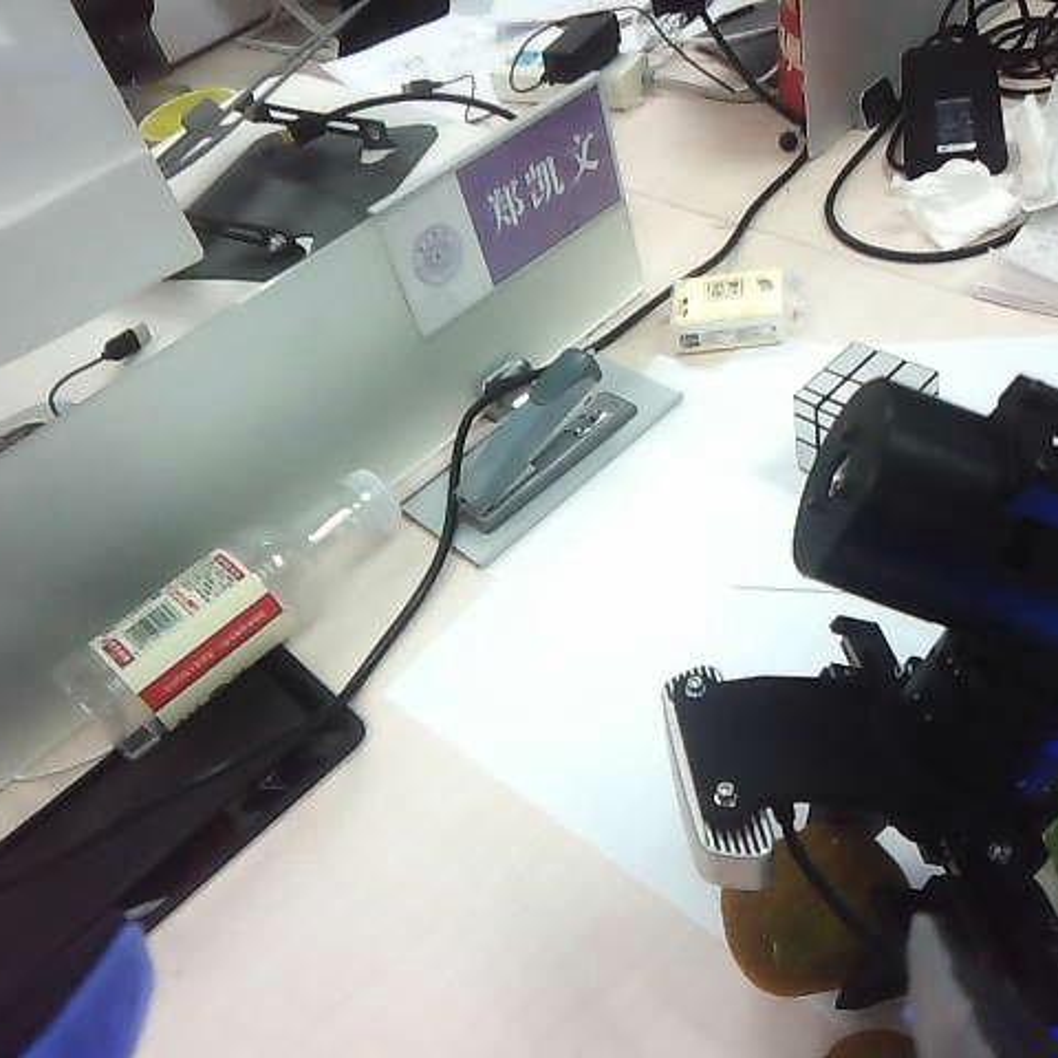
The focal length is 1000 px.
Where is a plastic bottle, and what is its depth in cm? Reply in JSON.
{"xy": [142, 677], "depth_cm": 52.0}
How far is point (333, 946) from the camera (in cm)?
46.1
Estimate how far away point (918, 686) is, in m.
0.33
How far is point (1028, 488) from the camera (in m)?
0.26
